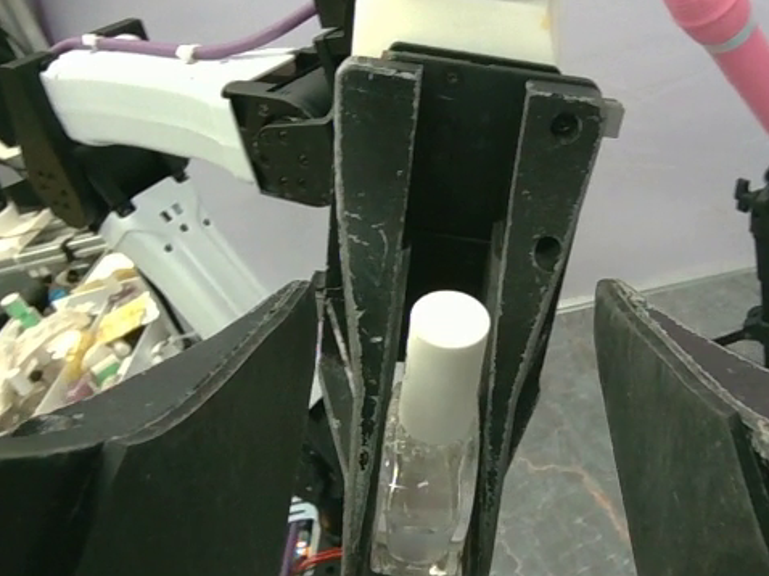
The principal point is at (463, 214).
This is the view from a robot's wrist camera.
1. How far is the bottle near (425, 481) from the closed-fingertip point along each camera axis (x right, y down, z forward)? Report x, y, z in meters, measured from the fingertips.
(-0.007, 0.041, 0.000)
